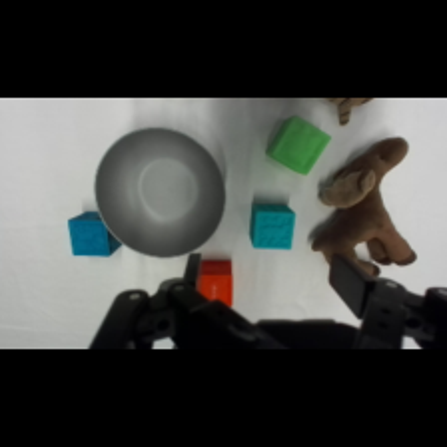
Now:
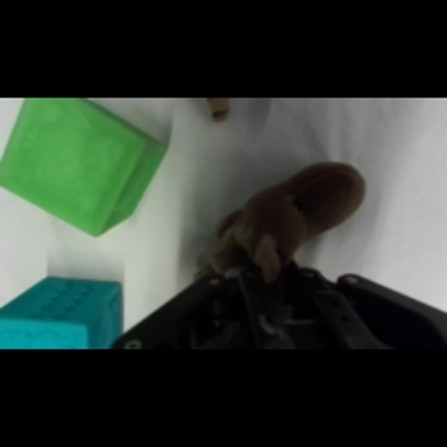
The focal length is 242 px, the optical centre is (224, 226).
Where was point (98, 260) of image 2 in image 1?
[278, 193]
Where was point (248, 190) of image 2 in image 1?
[350, 156]
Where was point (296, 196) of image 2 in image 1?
[379, 156]
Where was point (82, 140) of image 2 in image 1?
[306, 139]
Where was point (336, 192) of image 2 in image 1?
[396, 153]
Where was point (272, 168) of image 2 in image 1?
[362, 145]
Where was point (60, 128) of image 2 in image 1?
[299, 135]
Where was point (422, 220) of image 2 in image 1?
[432, 166]
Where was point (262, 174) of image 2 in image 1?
[357, 148]
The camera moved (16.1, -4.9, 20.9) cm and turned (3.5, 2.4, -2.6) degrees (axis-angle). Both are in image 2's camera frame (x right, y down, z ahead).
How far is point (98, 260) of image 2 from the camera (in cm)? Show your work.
Match in image 1: (278, 193)
Lens distortion: small
With the camera's turn undone = (278, 193) rotated by (-3.5, -2.4, 2.6) degrees = (268, 210)
Disparity in x = 268 - 98 = 170 px
Pixels from centre = 268 - 224 = 44 px
Depth = (focal length * move right - pixels from centre * move ahead) / disparity = (242 * 16.1 - 44 * 20.9) / 170 = (3896.2 - 919.6) / 170 = 2976.6 / 170 = 17.5 cm
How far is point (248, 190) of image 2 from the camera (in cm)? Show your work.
Match in image 1: (350, 156)
Lens distortion: small
With the camera's turn undone = (350, 156) rotated by (-3.5, -2.4, 2.6) degrees = (338, 178)
Disparity in x = 338 - 248 = 90 px
Pixels from centre = 338 - 224 = 114 px
Depth = (focal length * move right - pixels from centre * move ahead) / disparity = (242 * 16.1 - 114 * 20.9) / 90 = (3896.2 - 2382.6) / 90 = 1513.6 / 90 = 16.8 cm
